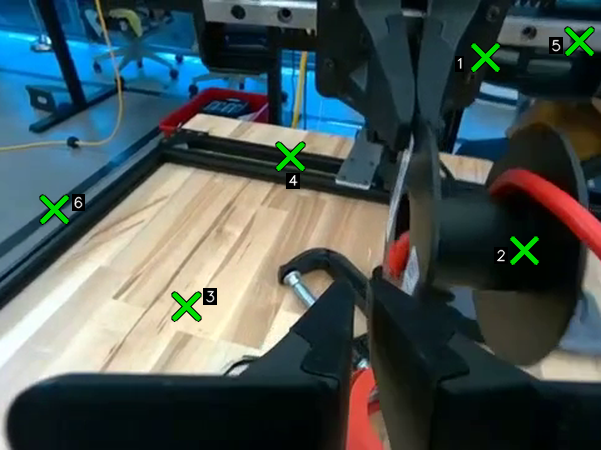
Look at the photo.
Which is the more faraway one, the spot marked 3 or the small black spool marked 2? spot marked 3
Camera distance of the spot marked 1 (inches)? 6.3
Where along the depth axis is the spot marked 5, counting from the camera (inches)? 6.4
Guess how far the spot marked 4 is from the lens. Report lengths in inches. 25.2
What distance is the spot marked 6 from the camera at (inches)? 75.1
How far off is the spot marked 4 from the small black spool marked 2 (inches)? 21.9
